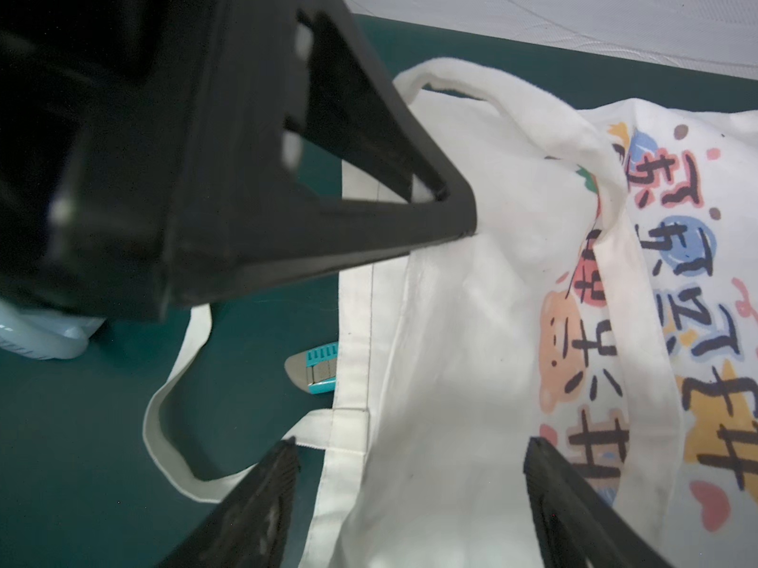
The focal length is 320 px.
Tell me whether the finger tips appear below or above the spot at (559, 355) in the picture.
below

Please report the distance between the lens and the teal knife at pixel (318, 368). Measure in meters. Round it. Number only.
0.26

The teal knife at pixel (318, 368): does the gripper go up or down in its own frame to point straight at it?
down

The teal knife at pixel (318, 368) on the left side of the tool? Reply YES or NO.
YES

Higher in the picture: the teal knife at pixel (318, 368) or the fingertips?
the teal knife at pixel (318, 368)

